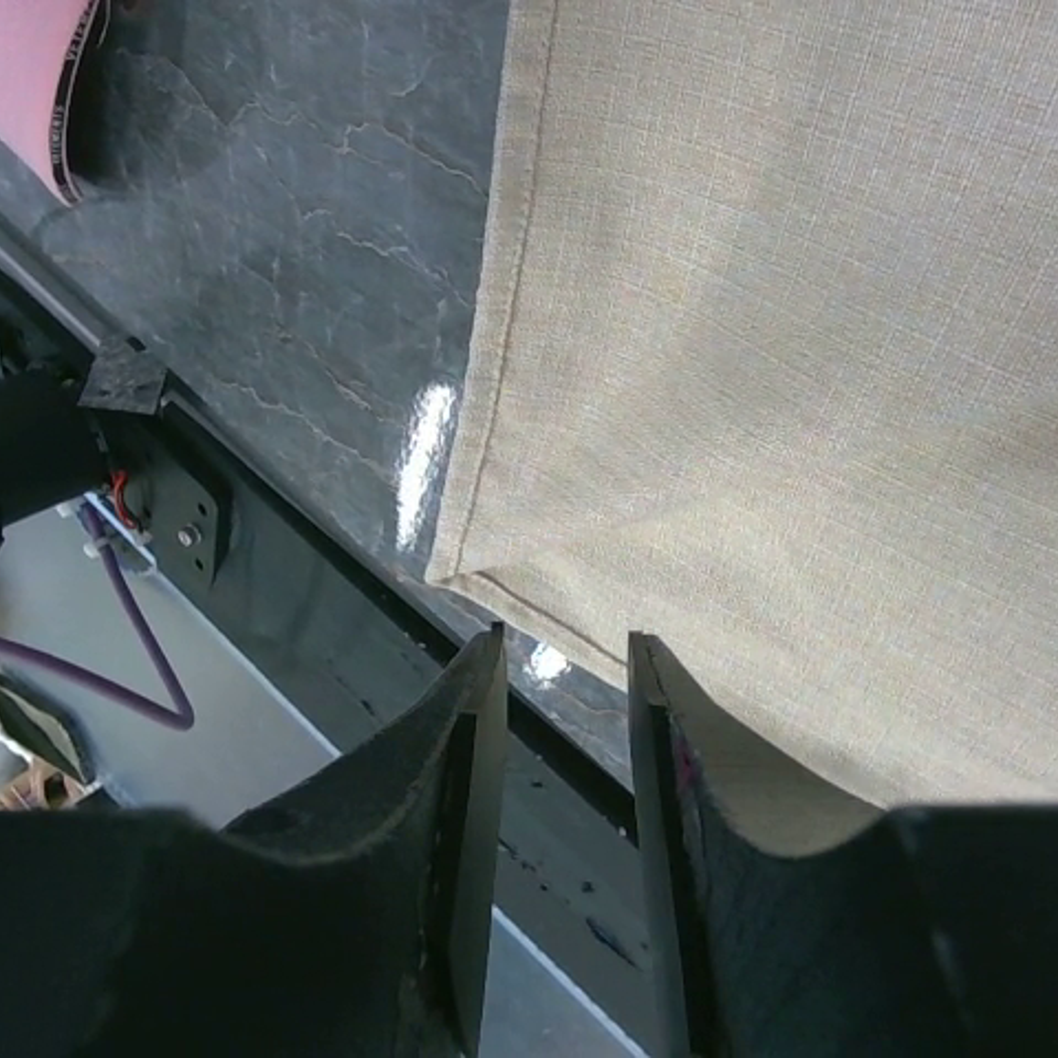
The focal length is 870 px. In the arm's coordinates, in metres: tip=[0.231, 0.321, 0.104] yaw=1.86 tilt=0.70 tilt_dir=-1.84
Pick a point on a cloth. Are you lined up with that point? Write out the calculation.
Cloth: at (869, 331)
Where the gripper would land if lowered vertically: (782, 467)
Gap right in the image ≈ 0.016 m
Gap up in the image ≈ 0.036 m
Image right, in the arm's axes = (cos(yaw), sin(yaw)) = (cos(1.86), sin(1.86)) = (-0.285, 0.958)
Image up, in the arm's axes = (-sin(yaw), cos(yaw)) = (-0.958, -0.285)
Move = gap right · image right + gap up · image up = 0.016 · (-0.285, 0.958) + 0.036 · (-0.958, -0.285) = (-0.039, 0.005) m
Target = tip + move = (0.231, 0.321) + (-0.039, 0.005) = (0.192, 0.326) m
Distance to move = √((-0.039)² + 0.005²) = 0.039 m
Lined up (within 0.02 m)? 0.039 ≥ 0.02, so no
